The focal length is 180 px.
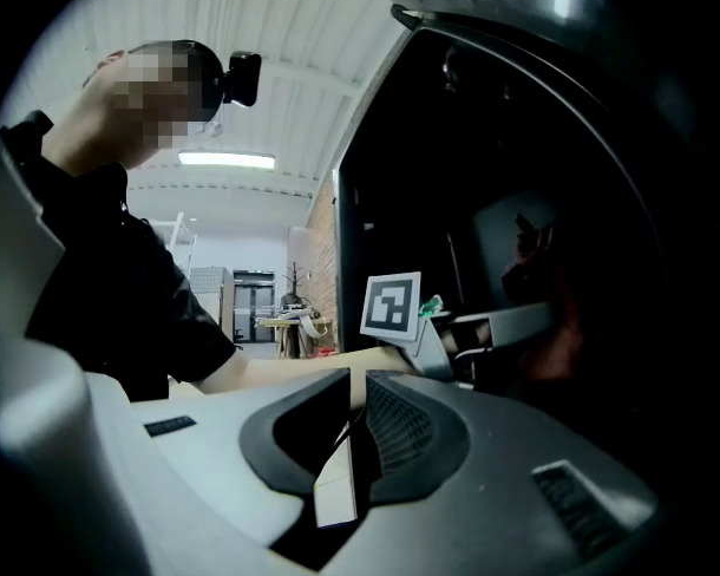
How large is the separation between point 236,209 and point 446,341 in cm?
331.6

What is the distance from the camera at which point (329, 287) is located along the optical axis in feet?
5.285

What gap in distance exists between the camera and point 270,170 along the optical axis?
6.896 ft

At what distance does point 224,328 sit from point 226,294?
634 mm

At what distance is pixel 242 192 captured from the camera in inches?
91.74

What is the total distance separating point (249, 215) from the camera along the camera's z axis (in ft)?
8.196

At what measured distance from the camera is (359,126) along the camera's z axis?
0.255 metres

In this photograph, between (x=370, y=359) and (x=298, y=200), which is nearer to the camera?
(x=370, y=359)

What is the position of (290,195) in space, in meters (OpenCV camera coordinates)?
(-1.148, -1.536, 2.634)

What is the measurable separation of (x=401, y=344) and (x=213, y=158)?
97.79 inches

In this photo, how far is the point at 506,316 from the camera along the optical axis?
121 millimetres

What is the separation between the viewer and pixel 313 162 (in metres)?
2.105

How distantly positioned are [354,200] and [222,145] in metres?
2.606

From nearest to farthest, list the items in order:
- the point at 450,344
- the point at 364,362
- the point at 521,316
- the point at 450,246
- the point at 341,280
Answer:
the point at 521,316
the point at 450,344
the point at 364,362
the point at 341,280
the point at 450,246

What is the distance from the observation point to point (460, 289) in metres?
0.416

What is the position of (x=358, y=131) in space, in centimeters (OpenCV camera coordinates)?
(-0.2, -29.0, 26.4)

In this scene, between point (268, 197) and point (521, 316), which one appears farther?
point (268, 197)

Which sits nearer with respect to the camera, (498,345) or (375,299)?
(498,345)

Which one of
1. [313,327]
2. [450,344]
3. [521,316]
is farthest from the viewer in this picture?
[313,327]

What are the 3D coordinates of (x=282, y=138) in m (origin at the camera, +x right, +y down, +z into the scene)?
(-0.938, -1.807, 1.657)

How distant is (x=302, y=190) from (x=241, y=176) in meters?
0.969

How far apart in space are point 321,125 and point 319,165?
0.634 m

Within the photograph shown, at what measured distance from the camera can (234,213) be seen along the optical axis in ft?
7.842
